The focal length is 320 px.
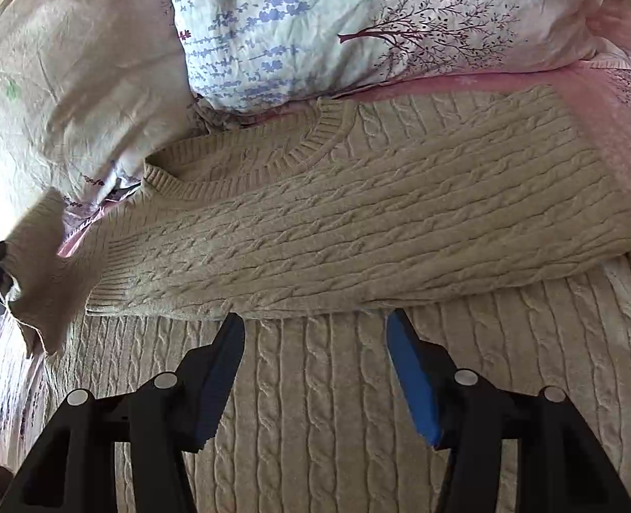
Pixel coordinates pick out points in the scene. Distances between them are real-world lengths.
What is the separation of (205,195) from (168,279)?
0.080 m

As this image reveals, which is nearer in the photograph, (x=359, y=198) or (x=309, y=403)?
(x=309, y=403)

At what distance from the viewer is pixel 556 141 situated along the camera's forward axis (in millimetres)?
142

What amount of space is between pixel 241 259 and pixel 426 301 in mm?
119

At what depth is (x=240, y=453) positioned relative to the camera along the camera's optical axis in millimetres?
137

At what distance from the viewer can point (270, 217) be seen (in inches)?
8.40

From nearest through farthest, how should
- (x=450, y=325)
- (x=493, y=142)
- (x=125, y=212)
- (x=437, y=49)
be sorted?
(x=450, y=325) < (x=493, y=142) < (x=437, y=49) < (x=125, y=212)

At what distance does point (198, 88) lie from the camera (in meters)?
0.247

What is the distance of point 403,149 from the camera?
0.196 m

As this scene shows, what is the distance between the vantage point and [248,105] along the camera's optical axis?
266mm

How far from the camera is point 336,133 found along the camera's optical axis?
23.5 cm

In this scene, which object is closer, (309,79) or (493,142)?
(493,142)

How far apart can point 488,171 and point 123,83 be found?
0.318 meters

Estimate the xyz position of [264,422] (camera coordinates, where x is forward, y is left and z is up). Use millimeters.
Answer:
(143, 26, -84)

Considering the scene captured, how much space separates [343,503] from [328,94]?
0.937 feet

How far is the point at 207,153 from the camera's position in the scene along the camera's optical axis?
288 mm

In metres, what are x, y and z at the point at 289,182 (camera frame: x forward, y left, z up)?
(0.225, 0.019, 0.054)

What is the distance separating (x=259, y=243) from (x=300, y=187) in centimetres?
4.9

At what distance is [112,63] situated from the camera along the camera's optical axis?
21.1 centimetres

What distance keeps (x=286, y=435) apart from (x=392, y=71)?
10.37 inches

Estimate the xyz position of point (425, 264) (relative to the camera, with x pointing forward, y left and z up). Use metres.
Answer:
(0.154, -0.056, -0.005)

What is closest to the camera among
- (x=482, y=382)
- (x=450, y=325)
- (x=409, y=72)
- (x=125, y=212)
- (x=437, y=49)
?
(x=482, y=382)

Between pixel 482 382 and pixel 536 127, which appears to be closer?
pixel 482 382
